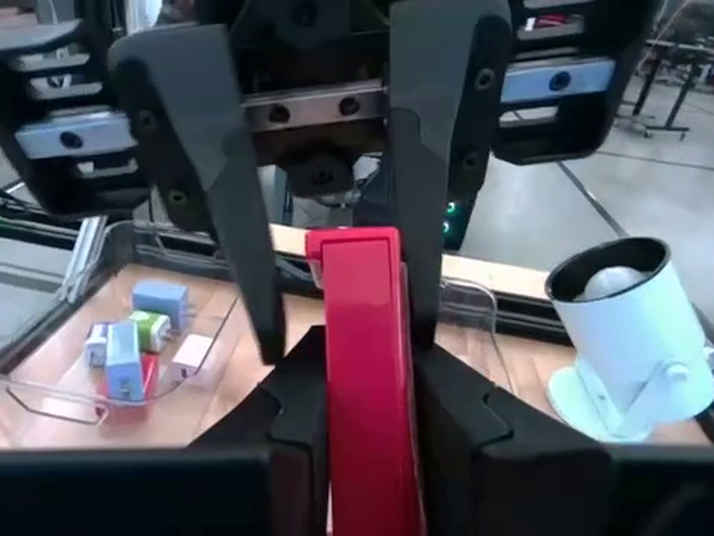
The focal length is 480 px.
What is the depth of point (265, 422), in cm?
6.4
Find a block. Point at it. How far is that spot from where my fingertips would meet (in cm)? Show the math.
Where the fingertips would meet: pixel (367, 348), depth ≈ 10.9 cm
Block: pixel (159, 297), depth ≈ 52.9 cm
Ahead = object depth - fingertip depth = 52.9 - 10.9 = 42.0 cm
Right of the fingertips ≈ -18.7 cm
Down from the fingertips ≈ 1.5 cm
Straight-line distance = sqrt(ahead^2 + right^2 + down^2) = sqrt(42.0^2 + (-18.7)^2 + 1.5^2) = 46.0 cm
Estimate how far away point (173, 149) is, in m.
0.129
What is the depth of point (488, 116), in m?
0.131
